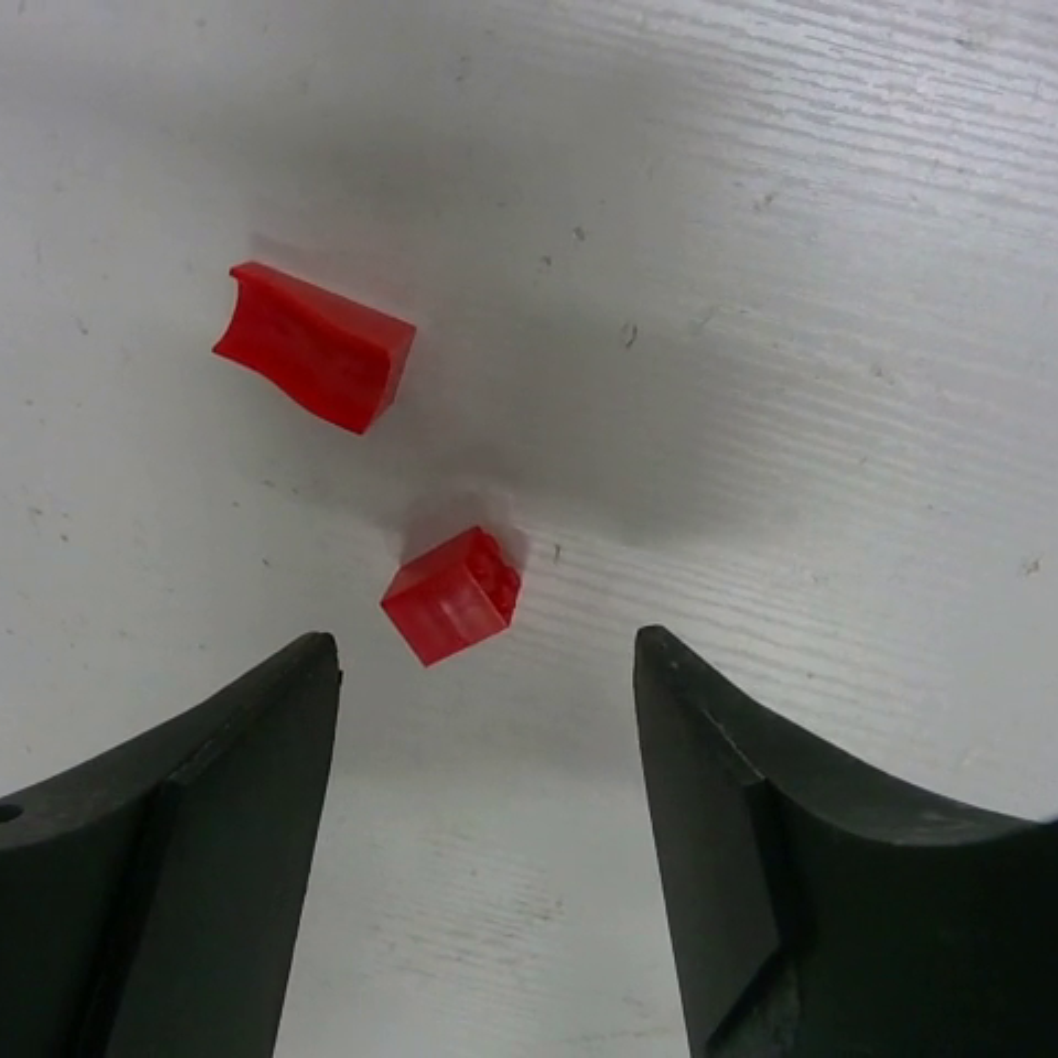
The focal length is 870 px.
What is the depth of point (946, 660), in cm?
16.9
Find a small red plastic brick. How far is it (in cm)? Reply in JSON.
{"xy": [338, 353], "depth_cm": 14.5}
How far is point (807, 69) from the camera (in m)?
0.130
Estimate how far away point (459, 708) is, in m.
0.189
